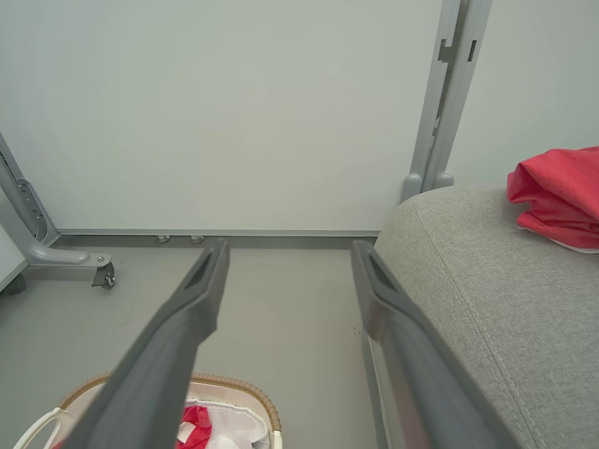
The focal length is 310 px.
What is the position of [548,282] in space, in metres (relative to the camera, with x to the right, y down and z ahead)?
(0.213, 0.049, 0.271)

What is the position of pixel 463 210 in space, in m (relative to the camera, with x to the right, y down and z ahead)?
(0.197, -0.017, 0.380)

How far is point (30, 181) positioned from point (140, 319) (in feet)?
1.547

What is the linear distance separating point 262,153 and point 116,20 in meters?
0.373

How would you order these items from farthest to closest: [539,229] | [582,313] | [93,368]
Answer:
[93,368], [539,229], [582,313]

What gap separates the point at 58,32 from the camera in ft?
1.789

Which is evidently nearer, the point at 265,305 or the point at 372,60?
the point at 372,60

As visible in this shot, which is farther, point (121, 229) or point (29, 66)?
point (121, 229)

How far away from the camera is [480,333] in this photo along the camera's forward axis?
0.259 meters

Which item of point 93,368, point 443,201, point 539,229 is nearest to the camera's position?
point 539,229

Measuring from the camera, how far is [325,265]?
0.796 meters

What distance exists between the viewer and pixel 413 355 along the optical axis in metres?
0.069

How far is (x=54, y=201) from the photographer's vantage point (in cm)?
76.0

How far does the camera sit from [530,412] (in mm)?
206

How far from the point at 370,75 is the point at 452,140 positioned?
22.4 cm

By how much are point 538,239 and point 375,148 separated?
41.1cm

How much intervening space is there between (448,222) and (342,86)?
370 mm

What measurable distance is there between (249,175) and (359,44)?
348 mm

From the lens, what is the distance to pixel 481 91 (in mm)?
607

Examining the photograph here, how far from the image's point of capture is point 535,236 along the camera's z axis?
0.317 metres

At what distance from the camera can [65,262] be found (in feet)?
2.310

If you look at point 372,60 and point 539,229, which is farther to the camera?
point 372,60

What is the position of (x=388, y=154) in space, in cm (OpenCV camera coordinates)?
(19.4, -15.2, 68.3)
